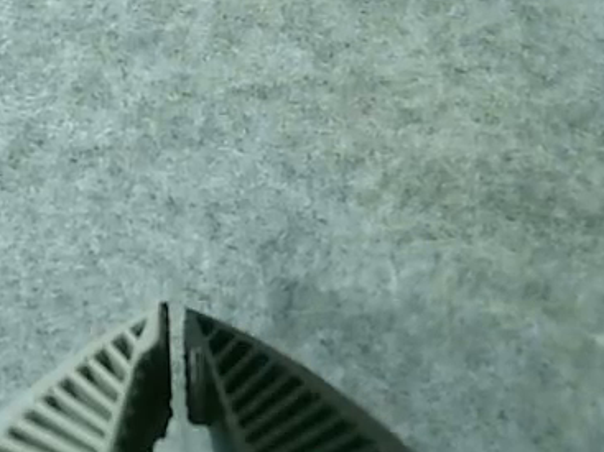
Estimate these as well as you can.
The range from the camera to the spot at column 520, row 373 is 19.0 cm.
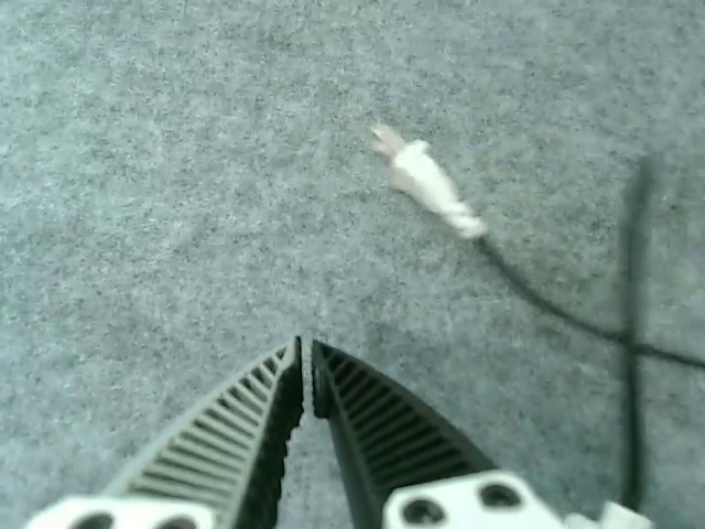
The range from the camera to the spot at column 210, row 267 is 19.0 cm.
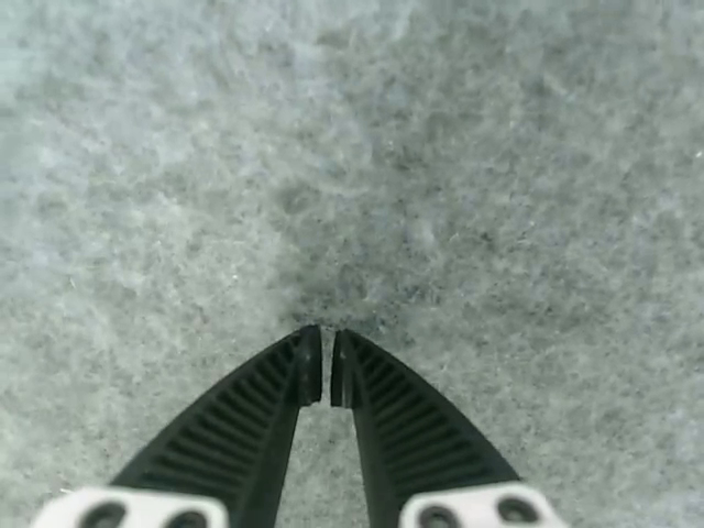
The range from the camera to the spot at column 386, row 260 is 12.1 cm.
